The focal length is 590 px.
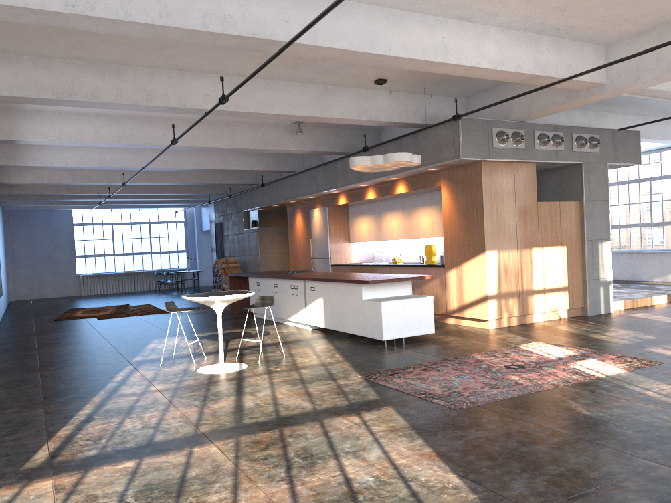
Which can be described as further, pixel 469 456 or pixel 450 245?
pixel 450 245

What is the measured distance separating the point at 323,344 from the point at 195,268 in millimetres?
19307

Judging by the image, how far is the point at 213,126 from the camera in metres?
11.4

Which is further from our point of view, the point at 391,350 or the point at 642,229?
the point at 642,229

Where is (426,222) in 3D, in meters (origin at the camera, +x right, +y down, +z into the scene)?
(1.80, -0.58, 11.70)

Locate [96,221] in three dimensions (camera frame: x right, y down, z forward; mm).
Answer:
(-10107, -1249, 25478)

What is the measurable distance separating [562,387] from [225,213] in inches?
624

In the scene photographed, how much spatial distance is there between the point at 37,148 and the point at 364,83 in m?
7.48

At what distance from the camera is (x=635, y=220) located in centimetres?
1712

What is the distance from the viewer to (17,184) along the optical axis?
17557 millimetres

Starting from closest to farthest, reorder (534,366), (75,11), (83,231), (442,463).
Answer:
(442,463) → (75,11) → (534,366) → (83,231)

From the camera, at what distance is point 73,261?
81.8ft

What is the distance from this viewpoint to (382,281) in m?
8.41

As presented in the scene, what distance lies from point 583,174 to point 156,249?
20.4 metres

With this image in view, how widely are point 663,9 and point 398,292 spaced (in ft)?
16.3

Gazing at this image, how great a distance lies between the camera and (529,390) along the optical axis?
5523 millimetres

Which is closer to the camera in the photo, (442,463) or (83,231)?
(442,463)

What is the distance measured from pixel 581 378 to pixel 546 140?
16.9 ft

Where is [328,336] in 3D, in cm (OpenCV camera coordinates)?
(-11, 139, 966)

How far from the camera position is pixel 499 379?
6.00 meters

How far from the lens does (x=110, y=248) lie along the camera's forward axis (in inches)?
1012

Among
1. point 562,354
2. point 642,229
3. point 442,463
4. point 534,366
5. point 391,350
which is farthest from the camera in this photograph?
point 642,229

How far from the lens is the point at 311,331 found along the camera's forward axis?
34.1ft
